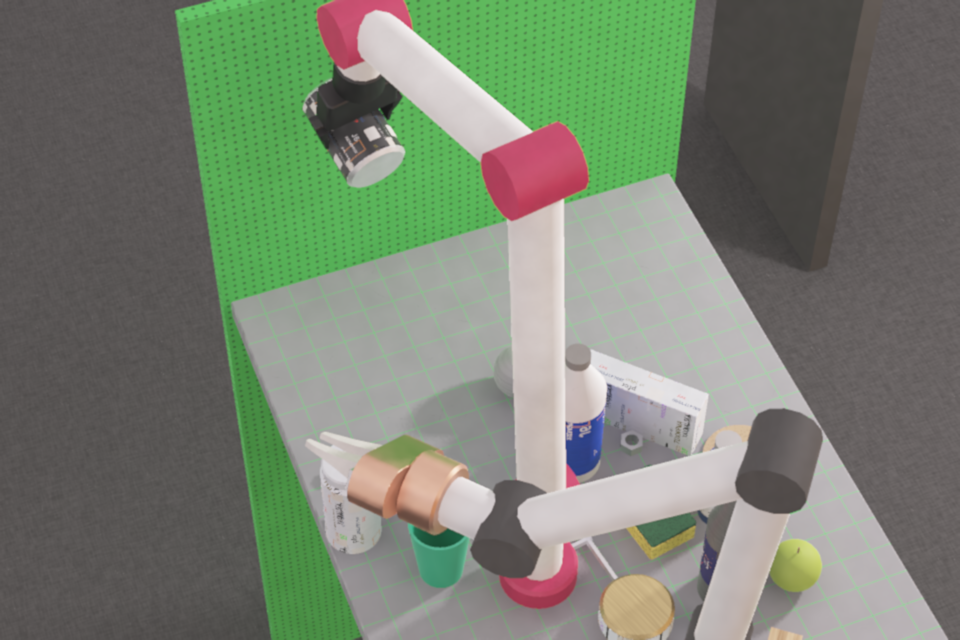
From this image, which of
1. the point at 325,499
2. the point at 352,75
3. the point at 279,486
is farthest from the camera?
the point at 279,486

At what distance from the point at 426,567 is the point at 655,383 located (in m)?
0.357

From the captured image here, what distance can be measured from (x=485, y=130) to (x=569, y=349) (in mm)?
478

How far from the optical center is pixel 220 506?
3.575 meters

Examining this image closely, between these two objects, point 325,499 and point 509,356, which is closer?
point 325,499

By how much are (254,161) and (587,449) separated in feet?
1.709

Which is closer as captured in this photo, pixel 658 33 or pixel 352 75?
pixel 352 75

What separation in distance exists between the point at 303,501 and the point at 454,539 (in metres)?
0.701

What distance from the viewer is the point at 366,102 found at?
2211 millimetres

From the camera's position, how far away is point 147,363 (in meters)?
3.764

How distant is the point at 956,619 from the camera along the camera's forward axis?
3.443 m

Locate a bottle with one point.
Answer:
(583, 412)

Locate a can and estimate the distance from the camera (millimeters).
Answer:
(636, 609), 2333 millimeters

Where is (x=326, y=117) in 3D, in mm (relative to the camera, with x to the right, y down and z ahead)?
(-165, -217, 2232)

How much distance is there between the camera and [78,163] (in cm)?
406.5

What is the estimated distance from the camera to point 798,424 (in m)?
1.860

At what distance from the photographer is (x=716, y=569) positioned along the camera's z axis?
203.1 centimetres

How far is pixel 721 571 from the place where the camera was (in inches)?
79.26

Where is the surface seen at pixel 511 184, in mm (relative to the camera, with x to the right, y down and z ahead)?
(28, -121, 1861)
